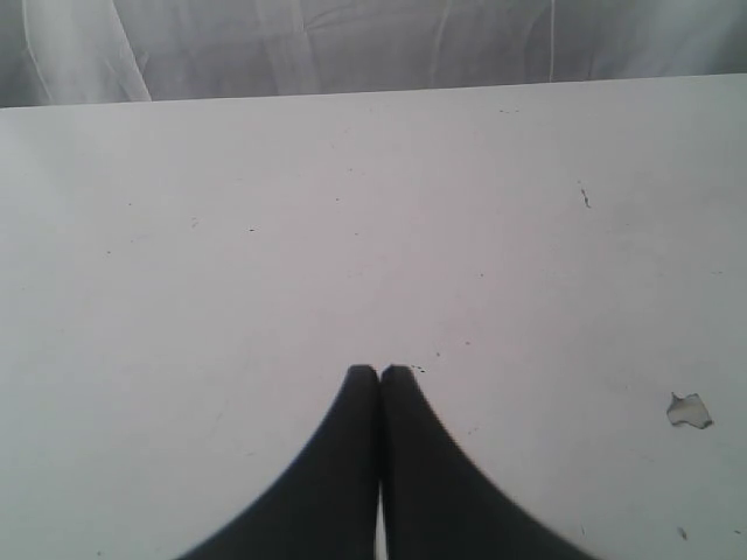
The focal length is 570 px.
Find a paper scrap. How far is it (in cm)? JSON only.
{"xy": [690, 408], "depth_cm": 30.0}
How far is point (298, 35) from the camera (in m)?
0.695
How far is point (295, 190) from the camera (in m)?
0.516
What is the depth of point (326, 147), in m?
0.584
